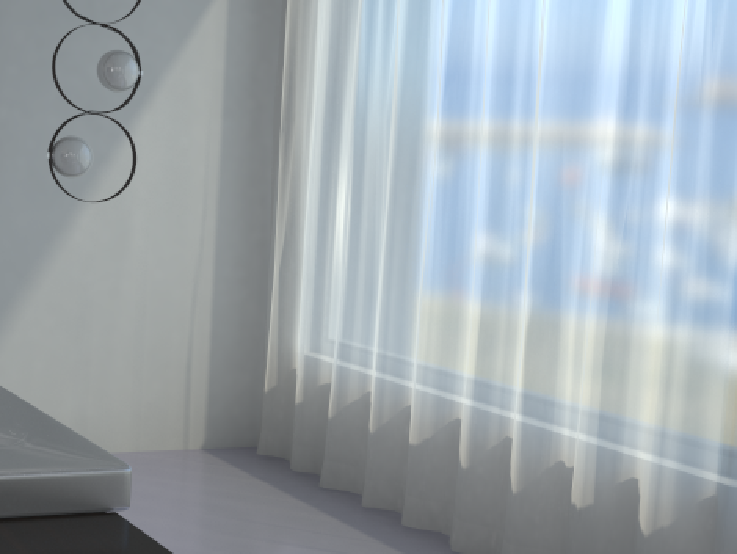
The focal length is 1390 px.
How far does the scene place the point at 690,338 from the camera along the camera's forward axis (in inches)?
154

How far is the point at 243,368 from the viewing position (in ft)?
21.2

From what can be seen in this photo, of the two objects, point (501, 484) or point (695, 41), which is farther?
point (501, 484)

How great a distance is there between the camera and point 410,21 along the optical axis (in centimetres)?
524

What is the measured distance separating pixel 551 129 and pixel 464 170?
589mm

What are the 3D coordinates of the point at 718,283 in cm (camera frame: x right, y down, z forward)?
(97, 2, 386)

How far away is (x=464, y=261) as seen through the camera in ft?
16.3

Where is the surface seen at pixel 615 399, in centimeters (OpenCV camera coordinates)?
(74, 37, 419)

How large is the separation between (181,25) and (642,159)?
2739mm

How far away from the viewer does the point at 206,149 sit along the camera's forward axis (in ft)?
20.6

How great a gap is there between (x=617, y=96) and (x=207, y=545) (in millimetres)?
2036

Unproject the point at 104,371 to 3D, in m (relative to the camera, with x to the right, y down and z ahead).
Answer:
(-1.17, 0.42, 6.15)

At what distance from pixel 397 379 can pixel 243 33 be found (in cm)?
192

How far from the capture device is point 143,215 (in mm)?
6168

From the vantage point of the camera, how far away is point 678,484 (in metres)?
3.93

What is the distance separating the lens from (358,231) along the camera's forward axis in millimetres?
5575

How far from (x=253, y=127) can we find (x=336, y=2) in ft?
2.80

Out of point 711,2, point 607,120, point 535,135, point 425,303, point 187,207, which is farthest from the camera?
point 187,207

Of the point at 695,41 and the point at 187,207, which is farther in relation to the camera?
the point at 187,207

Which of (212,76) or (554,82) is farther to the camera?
(212,76)

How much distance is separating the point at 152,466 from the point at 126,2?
79.1 inches

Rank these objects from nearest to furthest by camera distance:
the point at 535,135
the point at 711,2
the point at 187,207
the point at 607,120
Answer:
the point at 711,2 → the point at 607,120 → the point at 535,135 → the point at 187,207

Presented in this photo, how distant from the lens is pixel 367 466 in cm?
540
